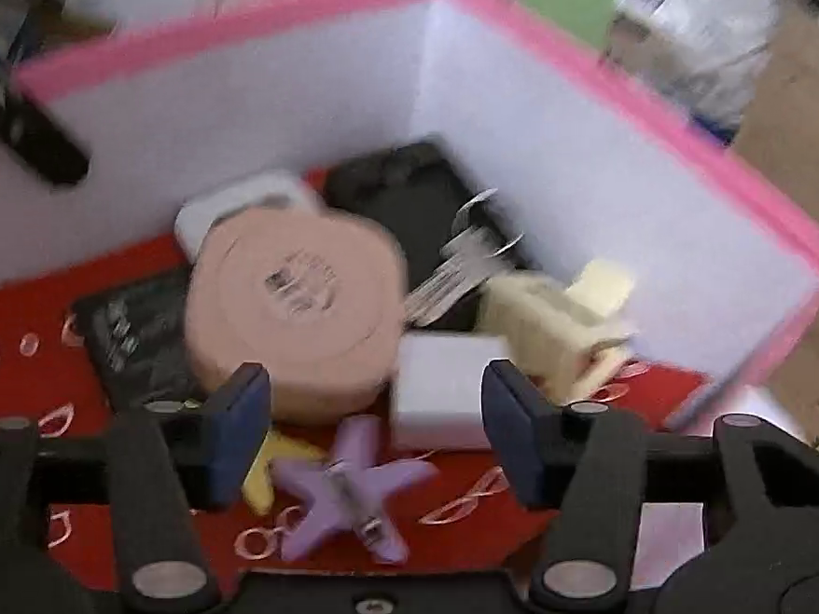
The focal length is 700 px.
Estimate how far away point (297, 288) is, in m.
0.232
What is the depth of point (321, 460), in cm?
21.7
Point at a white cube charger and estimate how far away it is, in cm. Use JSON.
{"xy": [436, 394], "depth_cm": 22.5}
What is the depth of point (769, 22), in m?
1.166
